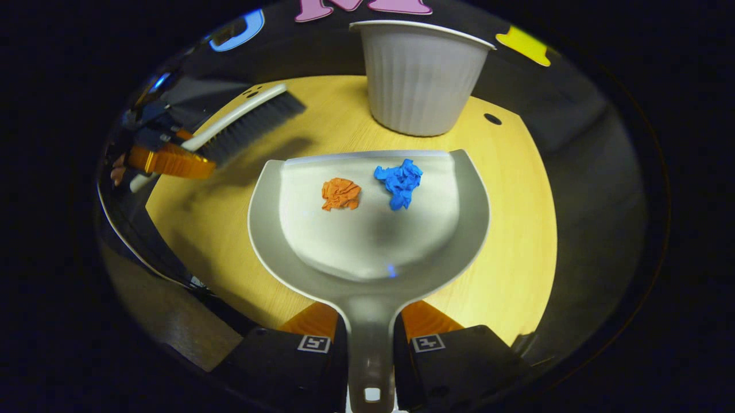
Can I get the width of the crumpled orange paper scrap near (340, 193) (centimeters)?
4.0
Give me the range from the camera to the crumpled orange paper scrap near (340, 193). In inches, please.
7.0
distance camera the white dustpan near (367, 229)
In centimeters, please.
17.1
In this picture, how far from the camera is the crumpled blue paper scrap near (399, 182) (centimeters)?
17.4
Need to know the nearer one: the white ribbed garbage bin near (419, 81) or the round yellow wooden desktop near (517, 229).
white ribbed garbage bin
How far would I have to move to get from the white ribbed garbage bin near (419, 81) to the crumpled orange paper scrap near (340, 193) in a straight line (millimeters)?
175
